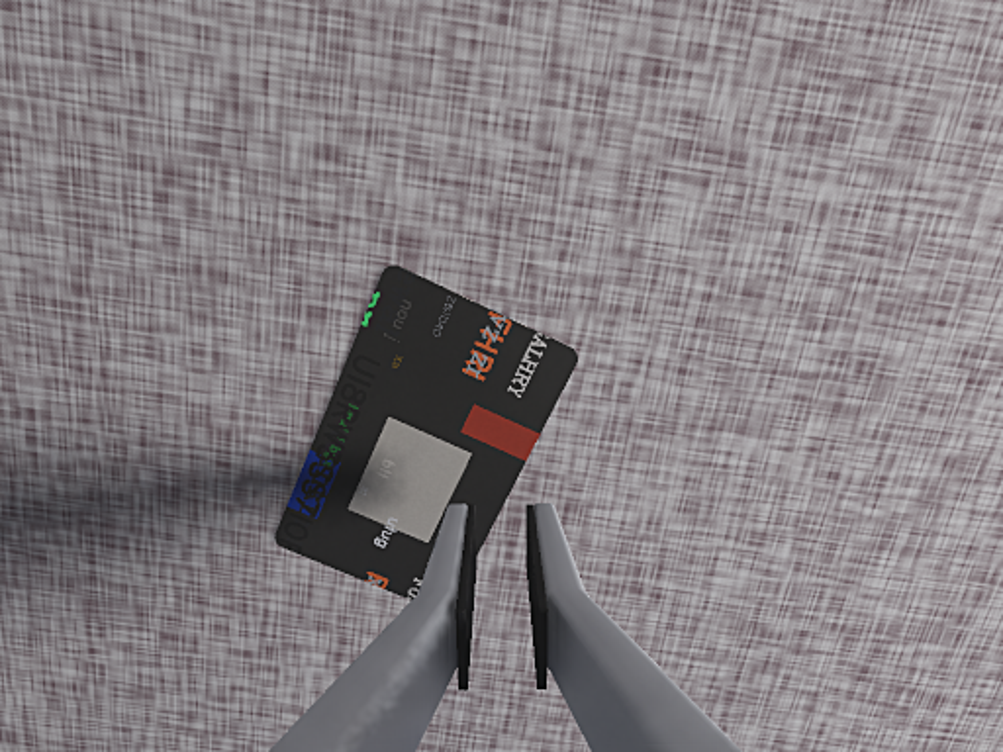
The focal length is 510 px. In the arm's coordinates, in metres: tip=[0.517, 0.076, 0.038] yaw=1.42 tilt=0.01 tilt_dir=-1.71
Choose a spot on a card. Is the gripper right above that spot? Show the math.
Card: pixel (420, 431)
Spot straight below the gripper: (502, 466)
Gap right in the image ≈ -0.022 m
Gap up in the image ≈ 0.011 m
Image right, in the arm's axes = (cos(yaw), sin(yaw)) = (cos(1.42), sin(1.42)) = (0.150, 0.989)
Image up, in the arm's axes = (-sin(yaw), cos(yaw)) = (-0.989, 0.150)
Move = gap right × image right + gap up × image up = -0.022 × (0.150, 0.989) + 0.011 × (-0.989, 0.150) = (-0.014, -0.020) m
Target = tip + move = (0.517, 0.076) + (-0.014, -0.020) = (0.503, 0.056) m
Length of the move = √((-0.014)² + (-0.020)²) = 0.024 m
Lined up (within 0.02 m)? 0.024 ≥ 0.02, so no
